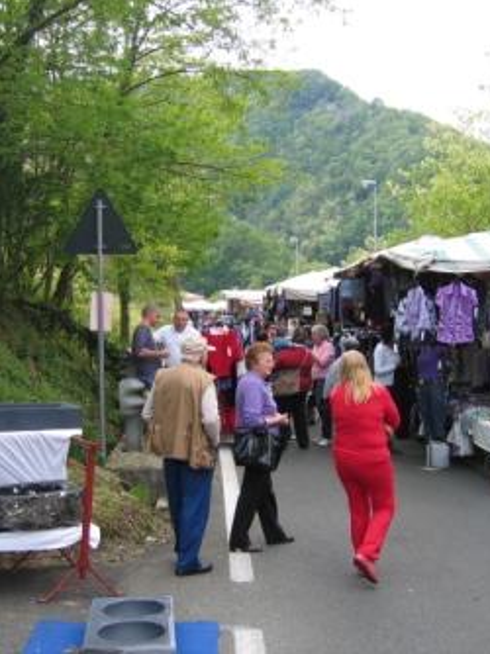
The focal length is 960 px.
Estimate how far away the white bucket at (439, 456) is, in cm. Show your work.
Opposite edges: (438, 440), (438, 469)
Physical size ≈ 36.0 cm
Size in the image = 469 - 440 = 29 px
Depth = focal length * physical size / size in the image = 960 * 36.0 / 29 = 1191.7 cm
